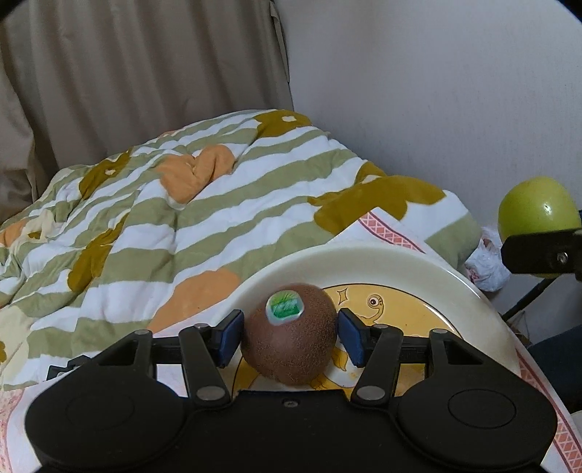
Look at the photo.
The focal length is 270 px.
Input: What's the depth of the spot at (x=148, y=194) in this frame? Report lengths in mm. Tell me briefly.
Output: That's 553 mm.
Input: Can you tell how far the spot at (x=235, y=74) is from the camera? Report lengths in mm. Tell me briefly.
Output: It's roughly 1018 mm from the lens.
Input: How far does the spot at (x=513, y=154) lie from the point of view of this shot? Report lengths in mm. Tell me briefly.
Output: Maybe 402 mm.
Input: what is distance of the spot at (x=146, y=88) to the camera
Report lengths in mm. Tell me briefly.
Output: Close to 847 mm.
